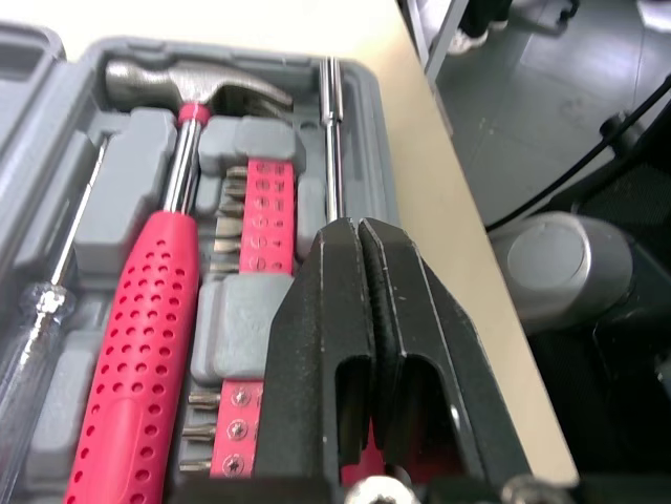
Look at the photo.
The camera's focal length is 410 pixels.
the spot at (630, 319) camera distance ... 28 cm
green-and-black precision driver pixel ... no green-and-black precision driver visible
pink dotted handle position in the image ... (135, 357)
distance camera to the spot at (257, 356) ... 10 cm
